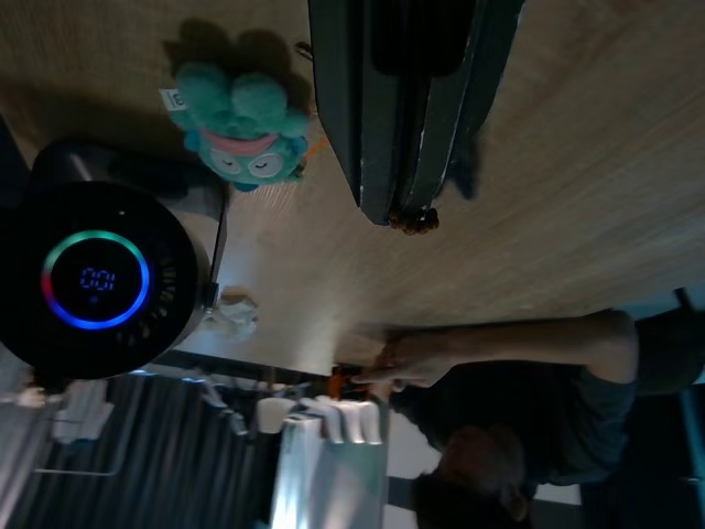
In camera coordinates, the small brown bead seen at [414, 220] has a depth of 3.7in.
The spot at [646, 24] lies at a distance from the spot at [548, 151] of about 3.9in.
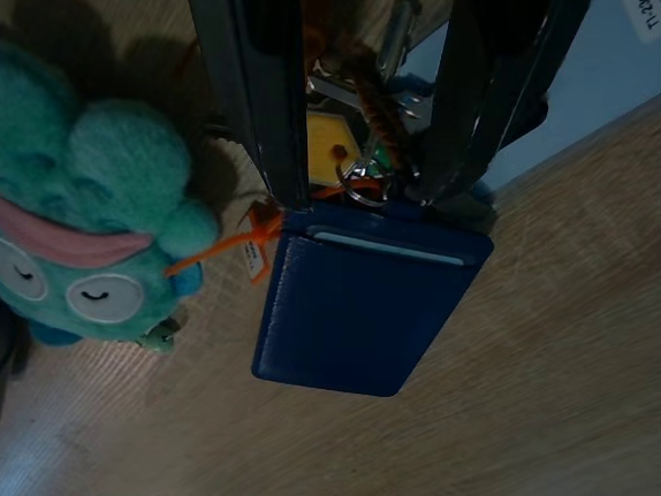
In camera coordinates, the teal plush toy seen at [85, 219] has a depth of 5.0in.
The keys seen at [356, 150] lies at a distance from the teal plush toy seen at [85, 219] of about 3.1in.
